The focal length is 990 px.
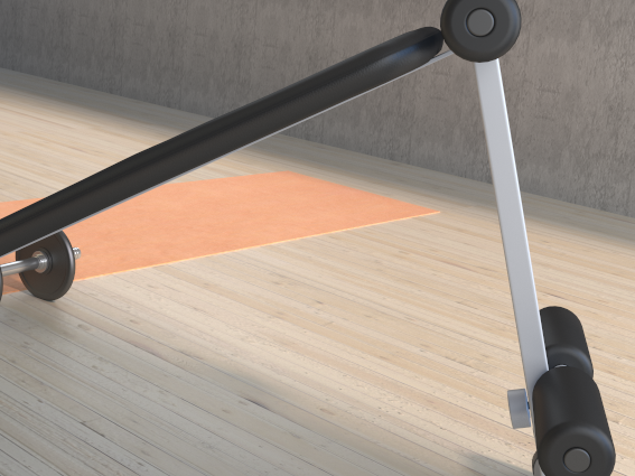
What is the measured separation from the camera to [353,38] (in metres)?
4.43

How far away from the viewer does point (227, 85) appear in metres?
4.99

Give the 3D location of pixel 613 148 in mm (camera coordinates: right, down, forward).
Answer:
(1106, -336, 3709)

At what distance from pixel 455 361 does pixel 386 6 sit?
2.56m

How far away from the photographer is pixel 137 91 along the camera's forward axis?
17.9 feet

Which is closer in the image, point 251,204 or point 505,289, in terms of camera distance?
point 505,289

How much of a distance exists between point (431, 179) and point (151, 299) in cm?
201

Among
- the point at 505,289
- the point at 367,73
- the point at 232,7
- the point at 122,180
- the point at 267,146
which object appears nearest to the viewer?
the point at 367,73

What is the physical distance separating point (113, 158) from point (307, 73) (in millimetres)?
1224

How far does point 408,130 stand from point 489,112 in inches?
123

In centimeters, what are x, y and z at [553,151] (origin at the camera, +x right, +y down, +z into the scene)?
(92, -34, 387)

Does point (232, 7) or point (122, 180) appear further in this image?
point (232, 7)

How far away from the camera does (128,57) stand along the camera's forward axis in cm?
547

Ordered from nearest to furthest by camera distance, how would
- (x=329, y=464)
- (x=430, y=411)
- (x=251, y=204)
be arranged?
1. (x=329, y=464)
2. (x=430, y=411)
3. (x=251, y=204)

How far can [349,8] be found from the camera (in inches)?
174

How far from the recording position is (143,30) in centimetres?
536

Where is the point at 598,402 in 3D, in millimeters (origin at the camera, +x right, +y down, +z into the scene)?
(325, 189, 1168)

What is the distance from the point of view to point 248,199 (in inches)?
130

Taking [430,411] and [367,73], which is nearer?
[367,73]

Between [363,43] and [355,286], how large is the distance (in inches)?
84.4

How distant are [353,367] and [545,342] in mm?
676

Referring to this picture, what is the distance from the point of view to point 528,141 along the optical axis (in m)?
3.93

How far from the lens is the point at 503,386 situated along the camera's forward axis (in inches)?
77.1
